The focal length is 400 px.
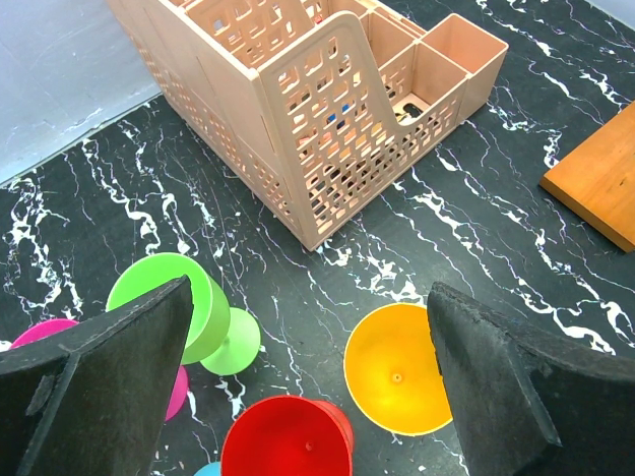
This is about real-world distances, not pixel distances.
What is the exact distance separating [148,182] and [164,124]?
0.098 meters

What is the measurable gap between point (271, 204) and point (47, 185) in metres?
0.345

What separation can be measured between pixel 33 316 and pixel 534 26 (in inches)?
30.73

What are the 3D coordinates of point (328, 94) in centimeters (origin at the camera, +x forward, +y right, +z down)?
(28.8, 0.8, -10.4)

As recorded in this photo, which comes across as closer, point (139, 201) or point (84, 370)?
point (84, 370)

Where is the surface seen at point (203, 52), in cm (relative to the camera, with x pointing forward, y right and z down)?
(26.5, -7.6, -12.4)

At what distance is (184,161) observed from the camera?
54.7 cm

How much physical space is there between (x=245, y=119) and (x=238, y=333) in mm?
243

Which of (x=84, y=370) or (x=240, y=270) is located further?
(x=240, y=270)

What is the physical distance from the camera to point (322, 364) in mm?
421

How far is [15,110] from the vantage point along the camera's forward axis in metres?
0.531

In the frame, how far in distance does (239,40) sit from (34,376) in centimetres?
29.2

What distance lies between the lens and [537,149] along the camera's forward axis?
495mm

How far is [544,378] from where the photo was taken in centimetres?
7.3

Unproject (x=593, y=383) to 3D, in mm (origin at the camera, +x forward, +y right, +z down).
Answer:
(61, 42, 22)

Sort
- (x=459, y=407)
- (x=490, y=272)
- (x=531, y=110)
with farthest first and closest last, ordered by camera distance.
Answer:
(x=531, y=110)
(x=490, y=272)
(x=459, y=407)

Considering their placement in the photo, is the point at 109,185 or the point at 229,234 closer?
the point at 229,234

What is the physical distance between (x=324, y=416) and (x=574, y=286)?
306 mm

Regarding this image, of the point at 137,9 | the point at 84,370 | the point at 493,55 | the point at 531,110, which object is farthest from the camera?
the point at 531,110

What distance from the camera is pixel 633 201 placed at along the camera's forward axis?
434 millimetres

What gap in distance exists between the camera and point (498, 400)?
91 millimetres

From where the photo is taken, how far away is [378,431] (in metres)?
0.389

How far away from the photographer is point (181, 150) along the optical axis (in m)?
0.555
